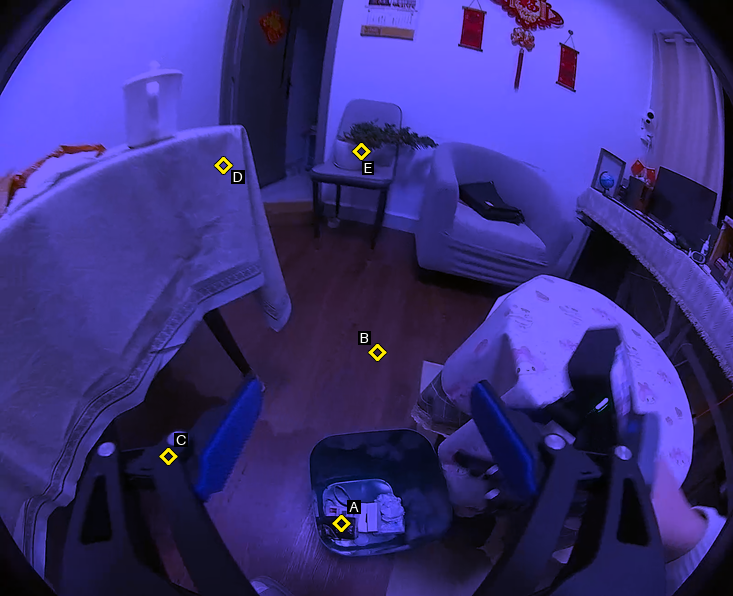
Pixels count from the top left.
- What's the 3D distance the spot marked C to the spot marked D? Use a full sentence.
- The distance of the spot marked C from the spot marked D is about 15.8 inches.
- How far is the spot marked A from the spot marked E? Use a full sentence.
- The actual distance between the spot marked A and the spot marked E is close to 57.1 inches.
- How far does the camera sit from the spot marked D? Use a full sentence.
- The spot marked D appears at a camera distance of 13.4 inches.
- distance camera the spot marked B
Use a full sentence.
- From the viewpoint of this photo, the spot marked B is 38.8 inches away.
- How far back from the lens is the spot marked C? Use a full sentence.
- Seen from the camera, the spot marked C lies at a depth of 2.5 inches.
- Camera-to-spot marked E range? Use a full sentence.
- The picture puts the spot marked E at a depth of 49.3 inches.
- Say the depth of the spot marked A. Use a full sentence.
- The spot marked A is at a depth of 18.3 inches.
